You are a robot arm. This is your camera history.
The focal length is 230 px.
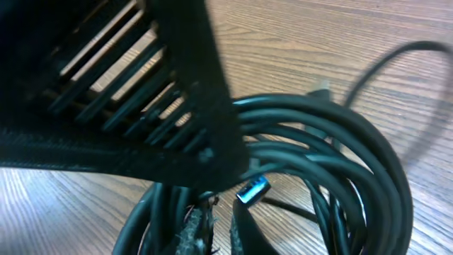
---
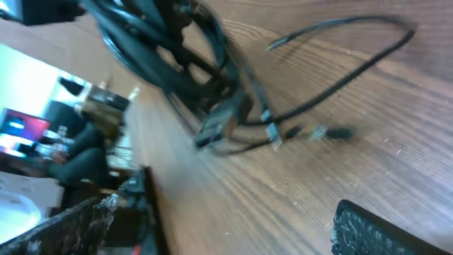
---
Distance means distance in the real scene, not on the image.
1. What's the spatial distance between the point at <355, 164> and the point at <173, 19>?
roughly 18.6 cm
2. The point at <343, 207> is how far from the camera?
roughly 9.0 cm
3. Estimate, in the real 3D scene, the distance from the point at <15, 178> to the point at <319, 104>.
roughly 37.6 cm
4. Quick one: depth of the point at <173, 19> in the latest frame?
roughly 12.9 cm
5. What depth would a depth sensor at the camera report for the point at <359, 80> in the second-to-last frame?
roughly 27.0 cm
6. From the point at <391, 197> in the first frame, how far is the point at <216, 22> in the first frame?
roughly 39.4 cm
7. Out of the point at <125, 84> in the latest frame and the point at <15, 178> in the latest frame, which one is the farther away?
the point at <125, 84> in the latest frame
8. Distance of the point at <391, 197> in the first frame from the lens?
roughly 9.7 cm
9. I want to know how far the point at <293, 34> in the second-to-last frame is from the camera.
roughly 34.1 cm
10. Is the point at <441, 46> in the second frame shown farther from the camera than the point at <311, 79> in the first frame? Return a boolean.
false
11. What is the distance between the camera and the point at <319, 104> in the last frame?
roughly 25.0 cm
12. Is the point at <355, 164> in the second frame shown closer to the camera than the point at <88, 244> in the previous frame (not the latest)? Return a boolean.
true
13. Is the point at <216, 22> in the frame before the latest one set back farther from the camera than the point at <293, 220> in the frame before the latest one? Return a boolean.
true
